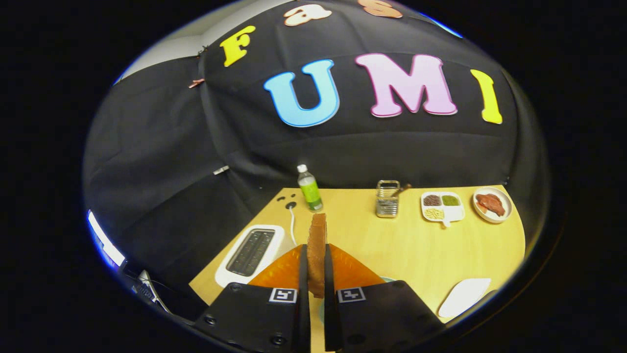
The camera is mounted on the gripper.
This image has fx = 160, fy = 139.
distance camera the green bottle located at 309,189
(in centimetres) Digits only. 55.6
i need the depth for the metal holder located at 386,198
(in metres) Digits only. 0.472
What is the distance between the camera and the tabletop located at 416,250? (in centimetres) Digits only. 32.9
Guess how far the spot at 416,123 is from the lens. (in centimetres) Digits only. 45.9
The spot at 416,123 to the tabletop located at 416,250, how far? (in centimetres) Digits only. 47.6
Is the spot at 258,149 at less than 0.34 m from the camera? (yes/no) No
